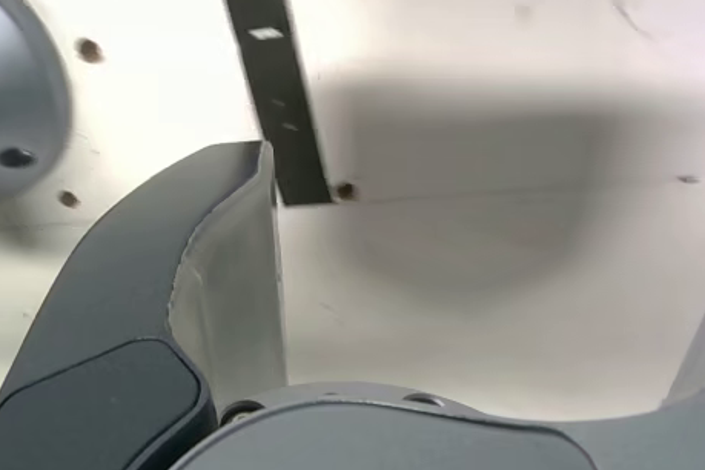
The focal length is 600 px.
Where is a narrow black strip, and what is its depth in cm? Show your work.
Pixel: (252, 5)
Edge pixels: (232, 25), (287, 9)
Size in the image = √((287 - 232)² + (25 - 9)²) = 57 px
Physical size ≈ 1.8 cm
Depth = focal length × physical size / size in the image = 600 × 1.8 / 57 = 18.9 cm
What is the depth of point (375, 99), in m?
0.20
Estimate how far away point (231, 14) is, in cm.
19.0
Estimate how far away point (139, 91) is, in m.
0.21
